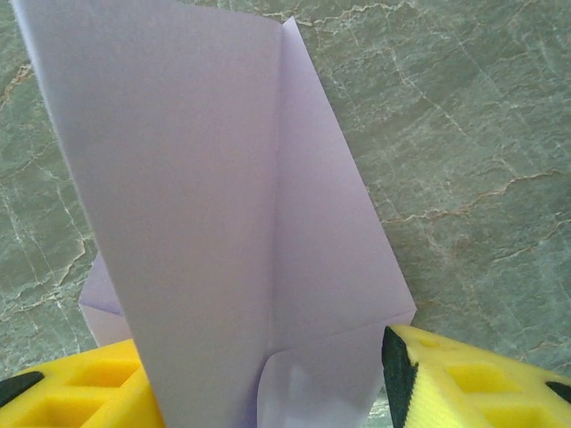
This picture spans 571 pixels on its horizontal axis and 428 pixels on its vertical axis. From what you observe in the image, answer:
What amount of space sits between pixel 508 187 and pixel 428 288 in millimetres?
40

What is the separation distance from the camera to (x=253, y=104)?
10.1 centimetres

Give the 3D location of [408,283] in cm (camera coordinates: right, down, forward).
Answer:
(4.1, 2.2, 11.2)

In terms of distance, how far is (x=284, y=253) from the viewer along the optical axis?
11.5cm

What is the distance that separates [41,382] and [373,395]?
9.3 cm

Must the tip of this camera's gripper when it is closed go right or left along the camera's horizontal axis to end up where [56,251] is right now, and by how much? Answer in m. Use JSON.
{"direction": "left", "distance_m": 0.082}

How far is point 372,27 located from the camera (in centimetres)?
11.4

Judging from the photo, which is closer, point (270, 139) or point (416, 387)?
point (416, 387)

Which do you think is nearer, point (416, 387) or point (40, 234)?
point (416, 387)

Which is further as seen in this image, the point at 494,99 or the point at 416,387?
the point at 494,99

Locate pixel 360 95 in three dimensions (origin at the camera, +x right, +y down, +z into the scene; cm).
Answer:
(2.6, -3.9, 11.4)

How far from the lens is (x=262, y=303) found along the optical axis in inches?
4.33

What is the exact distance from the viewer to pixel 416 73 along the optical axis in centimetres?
11.2

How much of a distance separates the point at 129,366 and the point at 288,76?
9.4cm

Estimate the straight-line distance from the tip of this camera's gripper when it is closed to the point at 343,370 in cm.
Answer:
3.2

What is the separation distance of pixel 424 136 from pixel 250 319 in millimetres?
79

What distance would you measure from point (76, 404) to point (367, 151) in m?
0.099

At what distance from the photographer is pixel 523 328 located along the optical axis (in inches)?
4.26

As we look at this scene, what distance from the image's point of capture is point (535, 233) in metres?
0.108

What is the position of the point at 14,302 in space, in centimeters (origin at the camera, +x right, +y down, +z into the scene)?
(-9.7, 3.2, 12.7)

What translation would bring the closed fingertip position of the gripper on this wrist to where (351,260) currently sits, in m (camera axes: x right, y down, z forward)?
(0.022, -0.020, 0.020)

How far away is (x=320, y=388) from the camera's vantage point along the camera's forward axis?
11.4 cm

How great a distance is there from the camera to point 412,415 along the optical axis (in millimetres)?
71

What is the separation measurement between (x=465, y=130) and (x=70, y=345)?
0.153 metres

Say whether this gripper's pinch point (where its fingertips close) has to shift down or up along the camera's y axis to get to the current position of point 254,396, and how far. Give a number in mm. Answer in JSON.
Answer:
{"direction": "down", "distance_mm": 22}
